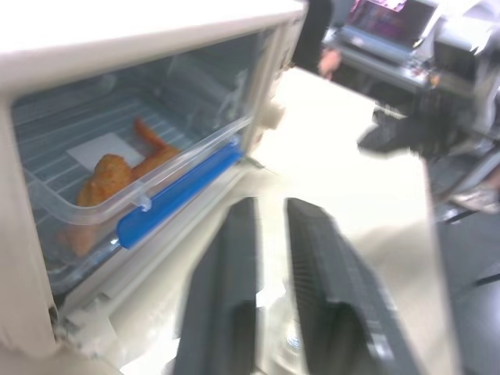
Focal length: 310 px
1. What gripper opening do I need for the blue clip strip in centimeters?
2.0 cm.
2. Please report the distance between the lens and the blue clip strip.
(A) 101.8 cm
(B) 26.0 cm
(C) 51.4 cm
B
